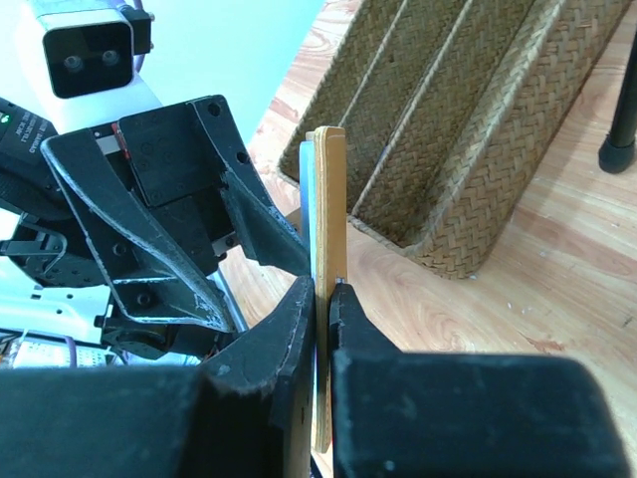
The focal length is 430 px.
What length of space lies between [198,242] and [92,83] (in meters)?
0.10

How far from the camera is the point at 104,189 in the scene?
20.5 centimetres

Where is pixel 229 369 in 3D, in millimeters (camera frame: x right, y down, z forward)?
(-16, 23, 77)

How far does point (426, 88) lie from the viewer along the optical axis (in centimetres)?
32.4

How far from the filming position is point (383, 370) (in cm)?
3.3

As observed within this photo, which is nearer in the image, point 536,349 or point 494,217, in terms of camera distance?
point 536,349

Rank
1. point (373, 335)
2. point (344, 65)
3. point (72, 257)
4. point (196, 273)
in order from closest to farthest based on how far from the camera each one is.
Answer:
1. point (373, 335)
2. point (196, 273)
3. point (72, 257)
4. point (344, 65)

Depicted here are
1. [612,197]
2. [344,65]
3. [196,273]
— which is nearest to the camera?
[196,273]

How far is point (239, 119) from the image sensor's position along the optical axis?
30.15 inches

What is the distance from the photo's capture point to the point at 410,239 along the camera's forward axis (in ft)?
1.20

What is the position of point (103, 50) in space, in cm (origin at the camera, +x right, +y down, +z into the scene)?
(-10.8, -9.5, 21.9)

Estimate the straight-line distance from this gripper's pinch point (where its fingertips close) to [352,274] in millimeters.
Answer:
268

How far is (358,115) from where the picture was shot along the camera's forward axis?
405 mm

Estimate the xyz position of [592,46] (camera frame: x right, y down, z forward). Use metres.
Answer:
(0.183, -0.129, 0.271)

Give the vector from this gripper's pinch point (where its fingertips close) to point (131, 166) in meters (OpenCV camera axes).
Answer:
(-0.100, -0.055, 0.079)

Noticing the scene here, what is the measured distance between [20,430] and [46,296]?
19.55 inches

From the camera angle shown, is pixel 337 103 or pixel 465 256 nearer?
pixel 465 256

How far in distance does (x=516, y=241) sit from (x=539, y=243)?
17mm

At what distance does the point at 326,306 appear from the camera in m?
0.12

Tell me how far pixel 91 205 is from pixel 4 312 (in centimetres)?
33.6

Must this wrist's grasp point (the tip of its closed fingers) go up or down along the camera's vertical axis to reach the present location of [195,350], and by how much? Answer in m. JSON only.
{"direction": "down", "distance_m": 0.121}

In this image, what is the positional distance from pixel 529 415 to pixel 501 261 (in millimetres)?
288

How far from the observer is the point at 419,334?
33.1 cm

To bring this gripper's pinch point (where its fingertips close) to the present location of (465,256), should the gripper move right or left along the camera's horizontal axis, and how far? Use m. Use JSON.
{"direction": "right", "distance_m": 0.099}

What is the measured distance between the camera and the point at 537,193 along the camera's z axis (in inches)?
11.38

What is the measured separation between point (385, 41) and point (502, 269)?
0.23 metres

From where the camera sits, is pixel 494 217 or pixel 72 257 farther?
pixel 72 257
